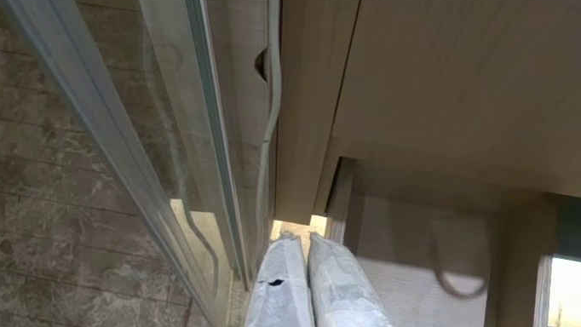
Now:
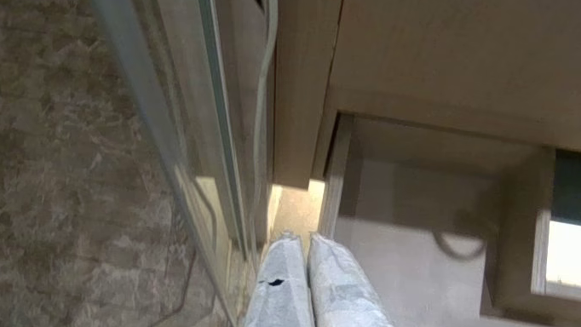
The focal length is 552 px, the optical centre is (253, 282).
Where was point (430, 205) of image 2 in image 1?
[432, 243]
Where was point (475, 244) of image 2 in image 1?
[477, 283]
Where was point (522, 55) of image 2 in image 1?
[526, 118]
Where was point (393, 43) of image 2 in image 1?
[396, 103]
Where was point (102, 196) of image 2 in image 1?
[103, 223]
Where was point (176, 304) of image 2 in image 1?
out of view
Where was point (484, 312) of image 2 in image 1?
out of view
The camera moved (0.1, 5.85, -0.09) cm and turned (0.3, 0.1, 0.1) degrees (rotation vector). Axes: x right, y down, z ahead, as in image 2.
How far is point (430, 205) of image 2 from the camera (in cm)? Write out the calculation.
Match in image 1: (432, 243)
Lens distortion: small
With the camera's turn undone = (432, 243) rotated by (-0.3, -0.1, -0.1) degrees = (431, 246)
Parallax in y = 246 - 205 = 41 px
Pixels from centre = 246 - 282 = -36 px
Depth = (focal length * move down - pixels from centre * move ahead) / parallax = (552 * 5.85 - (-36) * (-0.09)) / 41 = (3229.2 - 3.24) / 41 = 3225.96 / 41 = 78.7 cm
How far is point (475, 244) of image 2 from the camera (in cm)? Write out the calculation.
Match in image 1: (477, 283)
Lens distortion: small
With the camera's turn undone = (477, 283) rotated by (-0.3, -0.1, -0.1) degrees = (476, 285)
Parallax in y = 285 - 244 = 41 px
Pixels from centre = 285 - 282 = 3 px
Depth = (focal length * move down - pixels from centre * move ahead) / parallax = (552 * 5.85 - 3 * (-0.09)) / 41 = (3229.2 - (-0.27)) / 41 = 3229.47 / 41 = 78.8 cm
